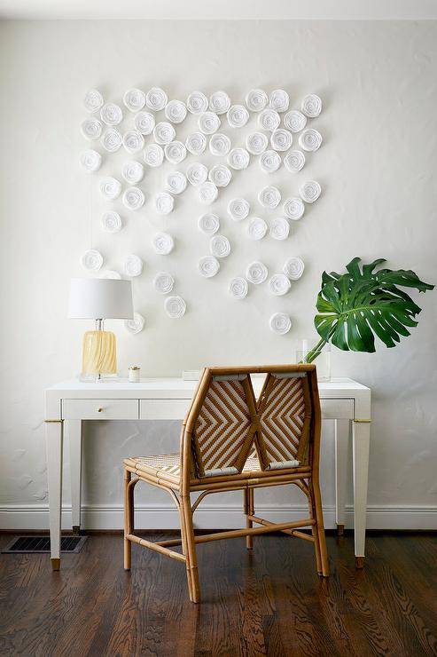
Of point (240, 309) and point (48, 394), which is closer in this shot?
point (48, 394)

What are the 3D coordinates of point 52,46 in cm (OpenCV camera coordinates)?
(-84, -143, 349)

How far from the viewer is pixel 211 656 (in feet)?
6.97

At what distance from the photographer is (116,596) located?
2.59 metres

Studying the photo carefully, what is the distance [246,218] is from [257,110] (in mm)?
542

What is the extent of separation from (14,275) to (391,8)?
2289 mm

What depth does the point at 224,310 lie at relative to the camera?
349 cm

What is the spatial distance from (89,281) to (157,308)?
45 cm

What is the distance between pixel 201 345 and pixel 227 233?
587mm

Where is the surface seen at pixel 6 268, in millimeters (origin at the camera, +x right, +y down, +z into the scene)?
(-1075, -304, 3484)

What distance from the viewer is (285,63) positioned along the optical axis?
3480 mm

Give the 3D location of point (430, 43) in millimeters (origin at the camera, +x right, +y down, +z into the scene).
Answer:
(1070, -1435, 3469)

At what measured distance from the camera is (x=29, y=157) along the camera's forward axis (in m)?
3.48

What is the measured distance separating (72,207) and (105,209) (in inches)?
6.7

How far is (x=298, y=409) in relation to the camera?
272 cm

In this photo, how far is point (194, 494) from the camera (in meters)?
3.51

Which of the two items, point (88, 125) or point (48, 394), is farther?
point (88, 125)

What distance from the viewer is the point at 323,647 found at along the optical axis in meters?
2.18

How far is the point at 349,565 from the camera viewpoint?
9.68 feet

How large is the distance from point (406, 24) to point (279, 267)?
4.54 ft
